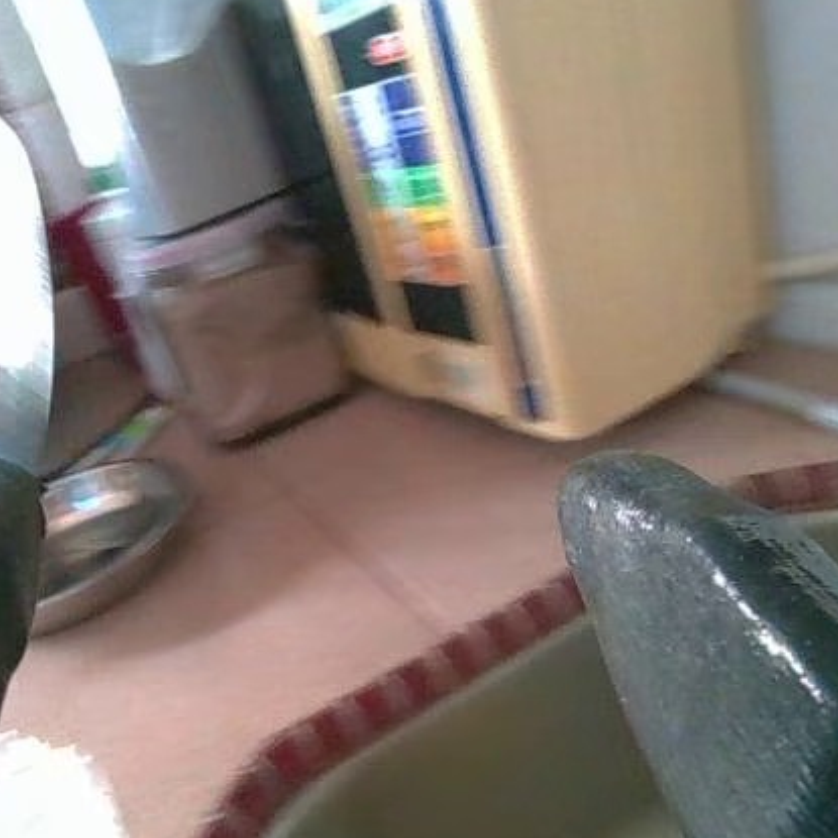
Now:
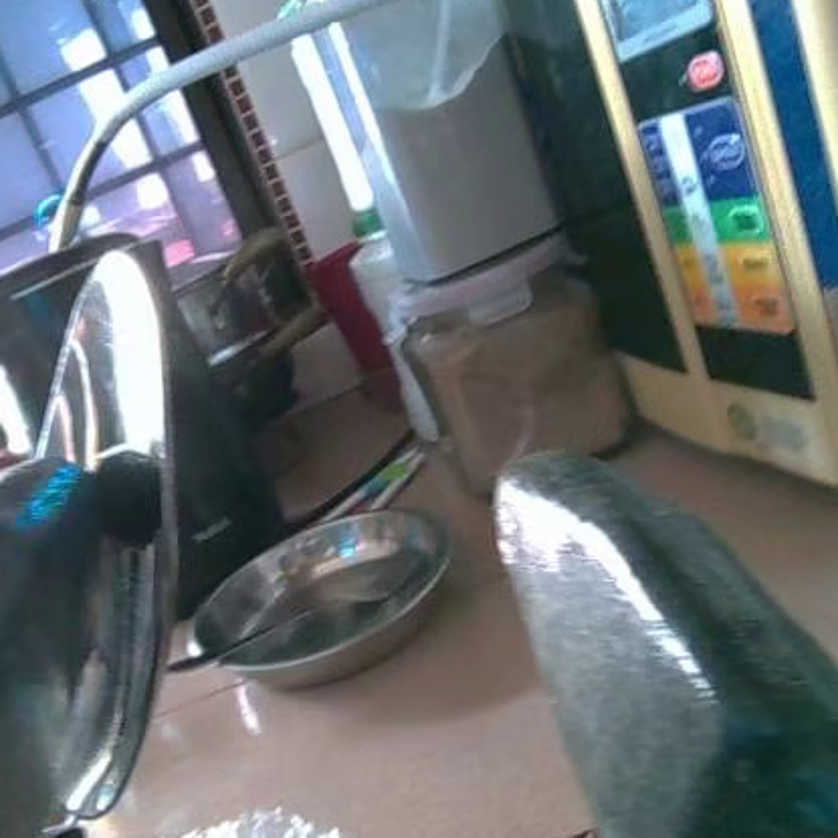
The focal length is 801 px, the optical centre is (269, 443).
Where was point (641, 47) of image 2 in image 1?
[338, 22]
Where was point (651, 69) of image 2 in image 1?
[347, 44]
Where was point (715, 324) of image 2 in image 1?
[403, 280]
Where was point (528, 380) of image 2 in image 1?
[255, 333]
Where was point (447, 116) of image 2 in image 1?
[177, 76]
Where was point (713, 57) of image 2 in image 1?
[391, 36]
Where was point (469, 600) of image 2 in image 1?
[203, 539]
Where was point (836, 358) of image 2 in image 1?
[494, 306]
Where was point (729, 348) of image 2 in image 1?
[417, 301]
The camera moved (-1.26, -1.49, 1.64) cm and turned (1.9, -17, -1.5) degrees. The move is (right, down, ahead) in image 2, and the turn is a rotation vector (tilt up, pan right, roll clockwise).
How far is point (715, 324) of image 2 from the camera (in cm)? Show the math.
Match in image 1: (403, 280)
Lens distortion: small
Corrected for the turn = (403, 280) rotated by (-1.9, 17, 1.5) degrees = (671, 300)
Parallax in x = 671 − 715 = -44 px
Pixels from centre = 671 − 269 = 402 px
Depth = (focal length × move right − pixels from centre × move ahead) / parallax = (801 × (-1.26) − 402 × 1.64) / (-44) = (-1009.26 − 659.28) / (-44) = -1668.54 / (-44) = 37.9 cm
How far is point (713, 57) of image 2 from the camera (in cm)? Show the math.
Match in image 1: (391, 36)
Lens distortion: small
Corrected for the turn = (391, 36) rotated by (-1.9, 17, 1.5) degrees = (661, 38)
Parallax in x = 661 − 713 = -52 px
Pixels from centre = 661 − 269 = 392 px
Depth = (focal length × move right − pixels from centre × move ahead) / parallax = (801 × (-1.26) − 392 × 1.64) / (-52) = (-1009.26 − 642.88) / (-52) = -1652.14 / (-52) = 31.8 cm
